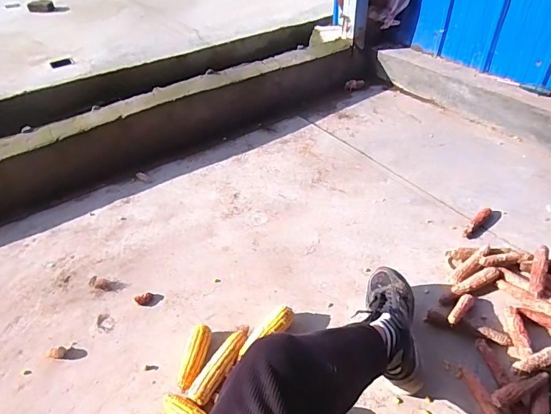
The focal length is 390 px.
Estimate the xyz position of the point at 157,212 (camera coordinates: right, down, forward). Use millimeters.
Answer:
(-369, 19, 1237)

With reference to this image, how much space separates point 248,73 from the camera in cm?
161.2

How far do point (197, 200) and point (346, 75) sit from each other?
998 mm

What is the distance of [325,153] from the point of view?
57.40 inches

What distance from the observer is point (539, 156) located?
1.371 m

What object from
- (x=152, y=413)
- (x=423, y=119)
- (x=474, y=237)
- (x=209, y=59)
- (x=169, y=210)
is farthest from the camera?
(x=209, y=59)

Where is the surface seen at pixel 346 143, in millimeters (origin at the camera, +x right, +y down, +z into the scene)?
(268, -243, 1500)

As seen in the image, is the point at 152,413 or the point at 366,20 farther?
the point at 366,20

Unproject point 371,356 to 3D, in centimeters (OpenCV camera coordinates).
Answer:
(16.2, 25.0, 66.2)

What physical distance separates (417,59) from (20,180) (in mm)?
1627

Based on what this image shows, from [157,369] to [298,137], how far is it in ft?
3.297

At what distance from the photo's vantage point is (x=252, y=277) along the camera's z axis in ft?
3.382

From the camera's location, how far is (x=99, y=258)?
1.094 meters

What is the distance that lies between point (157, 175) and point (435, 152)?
998 millimetres

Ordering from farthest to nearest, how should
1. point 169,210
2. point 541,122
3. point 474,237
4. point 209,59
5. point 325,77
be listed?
point 209,59, point 325,77, point 541,122, point 169,210, point 474,237

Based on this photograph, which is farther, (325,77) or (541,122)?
(325,77)

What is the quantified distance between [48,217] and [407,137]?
129.6 cm

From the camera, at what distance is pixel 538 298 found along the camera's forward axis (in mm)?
907

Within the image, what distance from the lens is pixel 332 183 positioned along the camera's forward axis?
4.358ft

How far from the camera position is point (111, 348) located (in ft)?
2.920

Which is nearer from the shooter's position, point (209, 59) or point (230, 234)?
point (230, 234)

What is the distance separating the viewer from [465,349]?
848 mm

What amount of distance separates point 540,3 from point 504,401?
1309 mm
